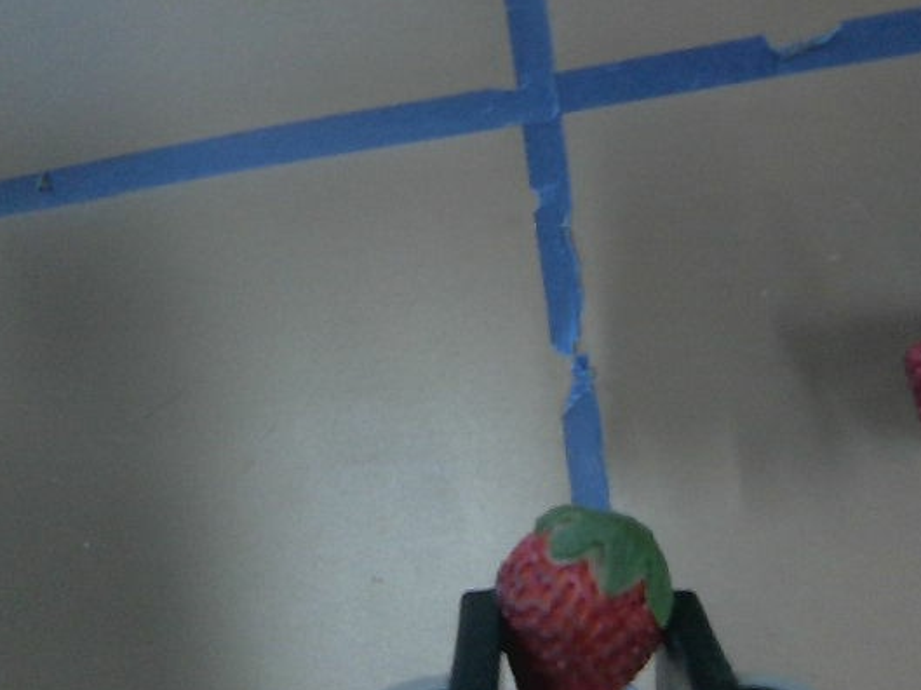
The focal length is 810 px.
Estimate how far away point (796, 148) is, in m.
0.187
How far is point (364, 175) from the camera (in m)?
0.205
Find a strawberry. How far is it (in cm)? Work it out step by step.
Position in the image: (582, 588)
Edges: (516, 680), (646, 528)
Apparent span = sqrt((646 - 516)^2 + (680 - 528)^2) = 200 px
True span ≈ 3.6 cm
Depth = focal length * true span / apparent span = 810 * 3.6 / 200 = 14.6 cm
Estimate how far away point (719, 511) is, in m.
0.199
